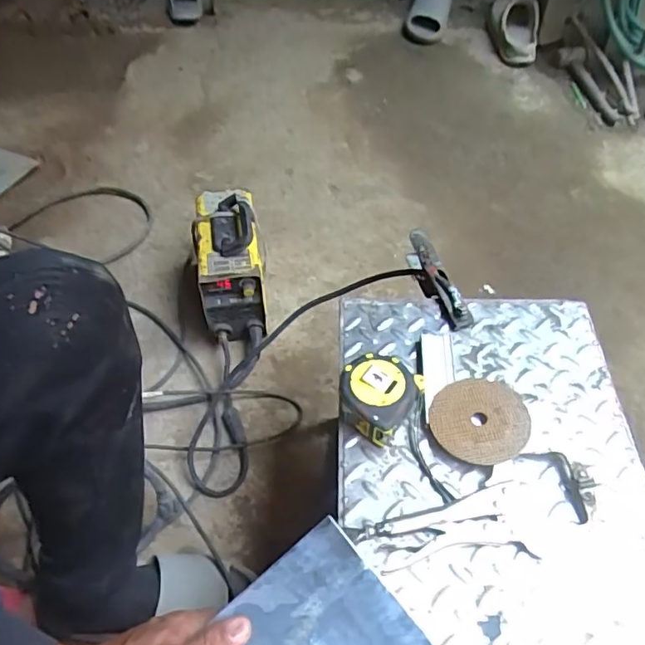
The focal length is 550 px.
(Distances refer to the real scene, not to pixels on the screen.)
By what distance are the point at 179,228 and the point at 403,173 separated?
55.3 cm

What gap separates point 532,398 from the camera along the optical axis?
1.919 ft

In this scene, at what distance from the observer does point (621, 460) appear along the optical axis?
1.777ft

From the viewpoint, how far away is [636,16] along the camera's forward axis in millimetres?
1603

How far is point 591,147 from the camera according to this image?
1.401m

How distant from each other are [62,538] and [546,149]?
54.16 inches

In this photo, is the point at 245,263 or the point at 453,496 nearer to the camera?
the point at 453,496

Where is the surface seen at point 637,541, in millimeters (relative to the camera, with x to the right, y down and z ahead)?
(284, 198, 487)

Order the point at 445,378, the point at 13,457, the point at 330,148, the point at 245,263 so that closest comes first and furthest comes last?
1. the point at 13,457
2. the point at 445,378
3. the point at 245,263
4. the point at 330,148

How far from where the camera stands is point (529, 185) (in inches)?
54.28

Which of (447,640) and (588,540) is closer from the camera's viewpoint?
(447,640)

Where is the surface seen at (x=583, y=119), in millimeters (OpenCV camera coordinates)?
(688, -534, 1459)

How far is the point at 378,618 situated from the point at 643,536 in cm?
26.7

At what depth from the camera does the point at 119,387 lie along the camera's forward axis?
447 mm

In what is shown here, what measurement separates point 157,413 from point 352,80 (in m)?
1.095

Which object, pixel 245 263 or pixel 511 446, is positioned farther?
pixel 245 263

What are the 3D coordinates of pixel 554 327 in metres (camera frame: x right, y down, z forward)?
(0.274, 0.006, 0.647)

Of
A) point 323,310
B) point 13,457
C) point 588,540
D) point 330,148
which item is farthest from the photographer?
point 330,148

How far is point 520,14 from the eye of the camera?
1.692 meters

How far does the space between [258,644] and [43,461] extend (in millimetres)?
221

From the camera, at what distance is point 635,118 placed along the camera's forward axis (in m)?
1.506

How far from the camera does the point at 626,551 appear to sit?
1.579 feet

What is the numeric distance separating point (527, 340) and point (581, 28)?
140.9cm
